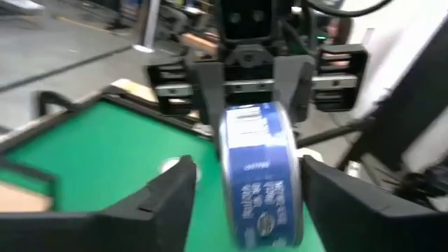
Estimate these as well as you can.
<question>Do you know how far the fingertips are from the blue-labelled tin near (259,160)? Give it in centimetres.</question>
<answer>0.8 cm</answer>
